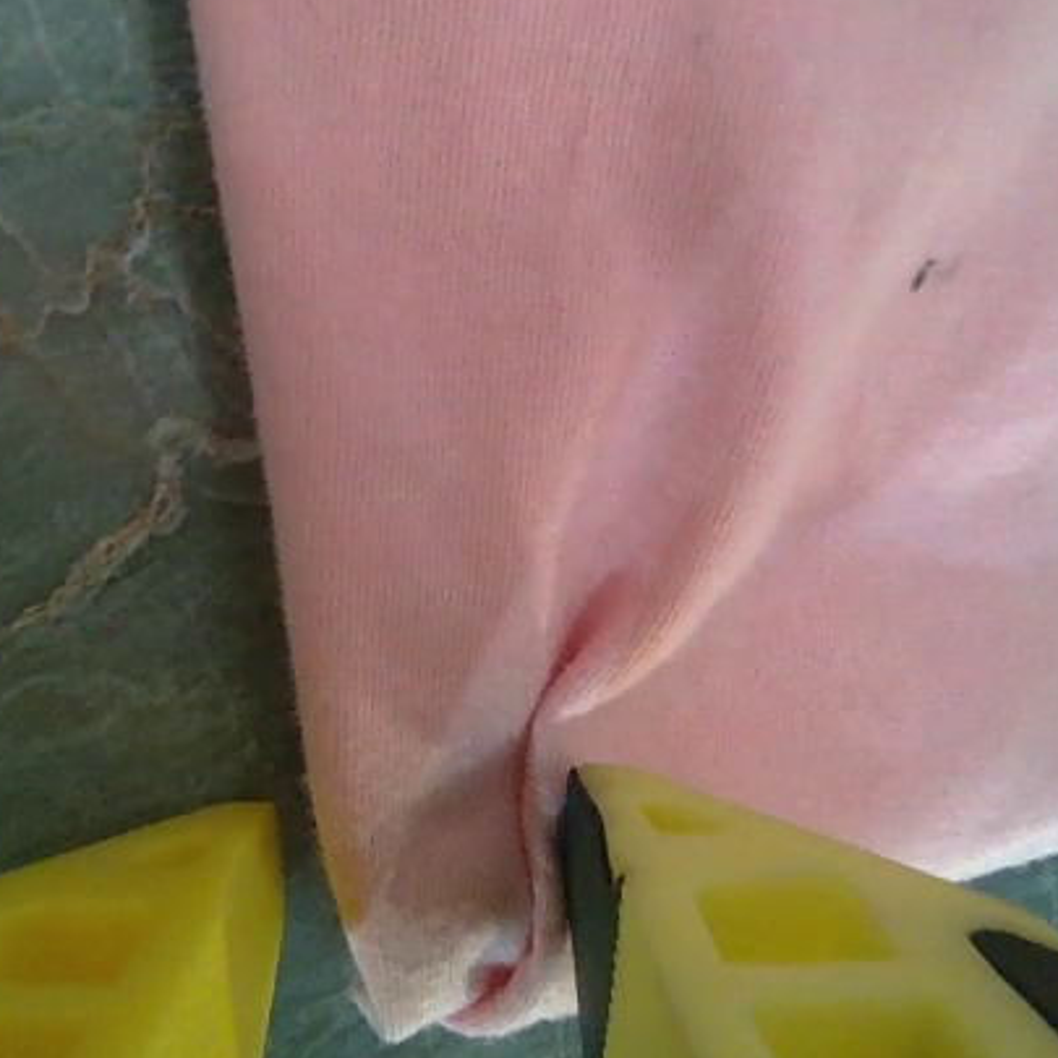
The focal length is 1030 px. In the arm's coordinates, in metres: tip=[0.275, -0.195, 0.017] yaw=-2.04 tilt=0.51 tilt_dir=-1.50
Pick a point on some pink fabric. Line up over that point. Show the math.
Pink fabric: at (743, 202)
Spot straight below the gripper: (420, 821)
Error right in the image ≈ 0.026 m
Error up in the image ≈ 0.055 m
Image right, in the arm's axes = (cos(yaw), sin(yaw)) = (cos(-2.04), sin(-2.04)) = (-0.452, -0.892)
Image up, in the arm's axes = (-sin(yaw), cos(yaw)) = (0.892, -0.452)
Move = error right × image right + error up × image up = 0.026 × (-0.452, -0.892) + 0.055 × (0.892, -0.452) = (0.037, -0.048) m
Goal = tip + move = (0.275, -0.195) + (0.037, -0.048) = (0.312, -0.243) m
Distance to move = √(0.037² + (-0.048)²) = 0.061 m
Lined up before moving (within 0.02 m)? 0.061 ≥ 0.02, so no
